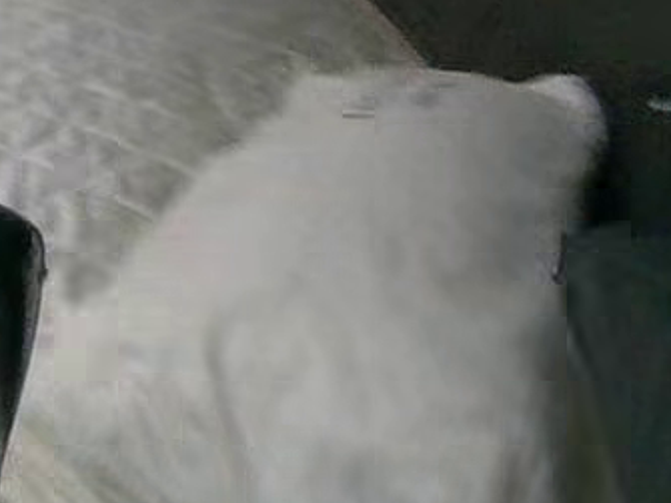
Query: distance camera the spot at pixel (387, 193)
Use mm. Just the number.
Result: 567
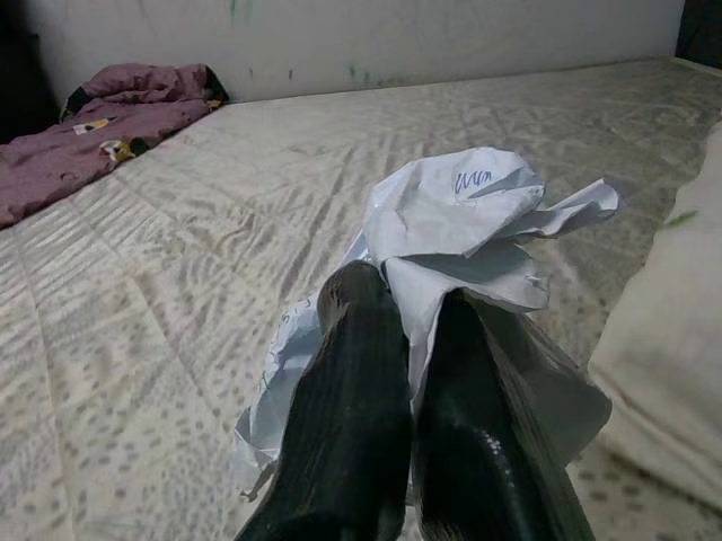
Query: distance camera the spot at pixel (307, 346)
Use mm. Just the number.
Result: 112
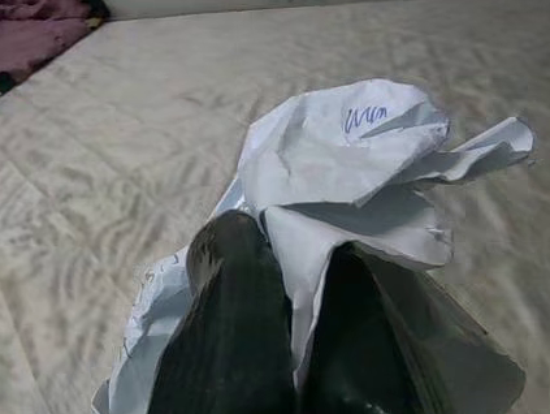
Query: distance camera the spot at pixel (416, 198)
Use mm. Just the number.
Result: 97
